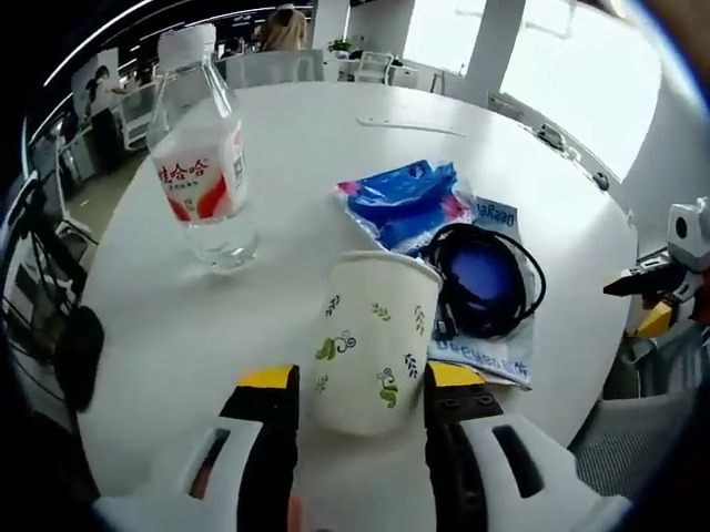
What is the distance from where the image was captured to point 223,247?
14.0cm

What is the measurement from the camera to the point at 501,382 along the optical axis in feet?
0.396

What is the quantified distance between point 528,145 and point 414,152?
714 millimetres

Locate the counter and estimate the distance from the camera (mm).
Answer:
(333,166), 276 mm

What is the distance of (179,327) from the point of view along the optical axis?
129 millimetres

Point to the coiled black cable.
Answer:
(485, 279)

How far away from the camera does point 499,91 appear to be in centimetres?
183.3

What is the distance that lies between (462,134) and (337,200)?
44.6 cm

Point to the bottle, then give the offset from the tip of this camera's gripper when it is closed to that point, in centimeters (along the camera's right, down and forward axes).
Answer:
(203,166), offset (-7.7, -9.9, -3.4)

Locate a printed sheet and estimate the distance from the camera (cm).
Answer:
(494,355), 14.3 cm

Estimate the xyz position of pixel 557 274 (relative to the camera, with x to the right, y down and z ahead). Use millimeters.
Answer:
(251, 12, 225)

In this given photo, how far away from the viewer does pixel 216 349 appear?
0.420ft

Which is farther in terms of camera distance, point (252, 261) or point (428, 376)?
point (252, 261)

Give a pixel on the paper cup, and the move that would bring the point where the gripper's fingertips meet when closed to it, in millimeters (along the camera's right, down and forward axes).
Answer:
(369, 339), offset (6, -20, -33)

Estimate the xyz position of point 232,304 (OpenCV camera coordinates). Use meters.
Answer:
(-0.094, 0.029, 0.150)

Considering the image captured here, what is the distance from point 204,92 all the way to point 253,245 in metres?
0.120

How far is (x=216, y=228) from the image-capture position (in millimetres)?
123

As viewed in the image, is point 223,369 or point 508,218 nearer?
point 223,369

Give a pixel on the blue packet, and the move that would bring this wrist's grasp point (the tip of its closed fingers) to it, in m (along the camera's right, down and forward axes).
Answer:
[405,206], offset (0.041, -0.102, 0.078)

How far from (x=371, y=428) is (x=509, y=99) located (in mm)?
3072

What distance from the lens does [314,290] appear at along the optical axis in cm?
16.8

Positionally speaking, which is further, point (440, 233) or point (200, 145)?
point (440, 233)

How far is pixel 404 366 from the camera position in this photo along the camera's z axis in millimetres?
91
